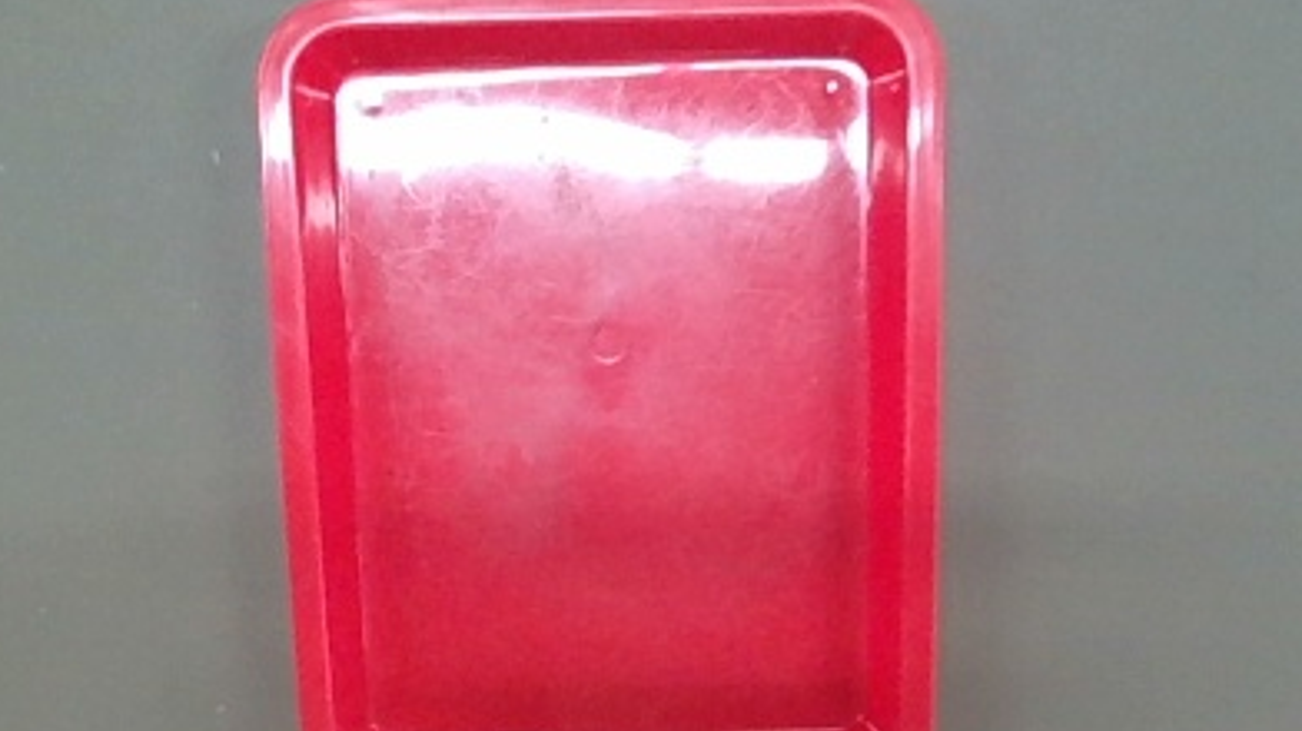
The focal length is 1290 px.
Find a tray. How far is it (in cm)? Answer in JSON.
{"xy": [602, 237], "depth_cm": 52.9}
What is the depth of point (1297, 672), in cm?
55.9
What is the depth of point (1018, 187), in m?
0.53
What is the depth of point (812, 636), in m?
0.56
